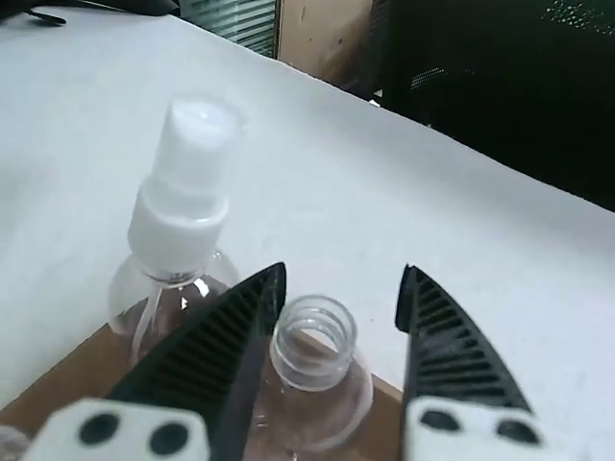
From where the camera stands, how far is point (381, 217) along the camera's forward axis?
285 millimetres

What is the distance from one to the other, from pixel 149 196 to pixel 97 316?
0.130 m

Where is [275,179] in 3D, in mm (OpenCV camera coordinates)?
(-29, -36, 300)

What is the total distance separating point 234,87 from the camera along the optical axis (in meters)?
0.377

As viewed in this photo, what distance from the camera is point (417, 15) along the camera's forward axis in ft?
1.438

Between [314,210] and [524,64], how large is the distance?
10.47 inches

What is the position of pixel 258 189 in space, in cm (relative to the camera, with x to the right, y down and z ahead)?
(-3.9, -2.8, 29.0)

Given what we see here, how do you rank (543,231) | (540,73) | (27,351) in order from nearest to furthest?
(27,351) < (543,231) < (540,73)

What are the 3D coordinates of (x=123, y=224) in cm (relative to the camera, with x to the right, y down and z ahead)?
(-11.3, -0.4, 25.4)

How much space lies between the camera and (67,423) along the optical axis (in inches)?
2.93

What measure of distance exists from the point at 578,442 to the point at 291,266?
0.160 meters

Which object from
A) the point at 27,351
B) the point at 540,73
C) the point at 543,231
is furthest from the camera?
the point at 540,73

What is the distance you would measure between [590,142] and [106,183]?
41.3cm

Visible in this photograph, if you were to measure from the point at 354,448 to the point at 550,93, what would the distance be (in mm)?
373

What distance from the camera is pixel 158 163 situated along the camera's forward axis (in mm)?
106

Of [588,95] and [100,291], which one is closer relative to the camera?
[100,291]

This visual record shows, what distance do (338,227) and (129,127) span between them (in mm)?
175

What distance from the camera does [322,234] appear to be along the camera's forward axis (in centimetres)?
26.7

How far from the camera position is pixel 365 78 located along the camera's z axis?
1.105m

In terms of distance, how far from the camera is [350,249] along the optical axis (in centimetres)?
26.2

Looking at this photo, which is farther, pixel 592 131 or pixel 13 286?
pixel 592 131

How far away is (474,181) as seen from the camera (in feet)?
1.071
